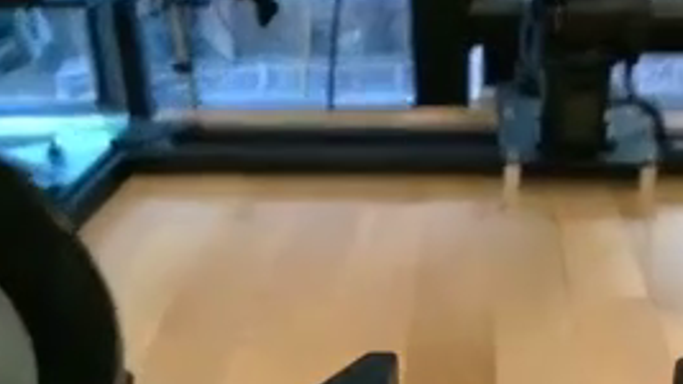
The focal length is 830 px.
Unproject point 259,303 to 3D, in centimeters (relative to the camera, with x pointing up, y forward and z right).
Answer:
(-6.7, 50.0, -4.7)

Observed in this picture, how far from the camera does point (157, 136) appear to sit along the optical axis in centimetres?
73.2

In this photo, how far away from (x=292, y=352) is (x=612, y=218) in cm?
26.2

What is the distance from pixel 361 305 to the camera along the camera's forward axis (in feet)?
1.603

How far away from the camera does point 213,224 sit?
60.7 cm

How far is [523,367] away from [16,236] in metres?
0.253

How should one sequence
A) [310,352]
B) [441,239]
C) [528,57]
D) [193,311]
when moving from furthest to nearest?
1. [528,57]
2. [441,239]
3. [193,311]
4. [310,352]

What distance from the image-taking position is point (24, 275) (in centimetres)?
28.0

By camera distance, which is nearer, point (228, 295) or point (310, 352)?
point (310, 352)

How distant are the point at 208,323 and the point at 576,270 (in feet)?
0.744

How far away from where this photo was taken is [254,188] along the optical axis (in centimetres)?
66.6

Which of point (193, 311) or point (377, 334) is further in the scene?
point (193, 311)

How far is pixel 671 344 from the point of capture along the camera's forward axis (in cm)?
42.6

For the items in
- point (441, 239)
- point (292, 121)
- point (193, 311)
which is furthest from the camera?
point (292, 121)

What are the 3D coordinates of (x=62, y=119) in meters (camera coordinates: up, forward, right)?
(0.283, 3.512, -1.097)

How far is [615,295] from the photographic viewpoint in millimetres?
476

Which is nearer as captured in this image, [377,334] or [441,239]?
[377,334]

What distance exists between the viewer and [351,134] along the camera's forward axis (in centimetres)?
72.2

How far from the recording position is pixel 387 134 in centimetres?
71.7

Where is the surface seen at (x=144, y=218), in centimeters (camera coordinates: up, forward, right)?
(-2.1, 62.4, -14.0)

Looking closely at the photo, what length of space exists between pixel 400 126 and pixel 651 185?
0.227m

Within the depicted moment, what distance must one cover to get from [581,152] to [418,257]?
18.6cm

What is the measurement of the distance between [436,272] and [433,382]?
0.117 metres
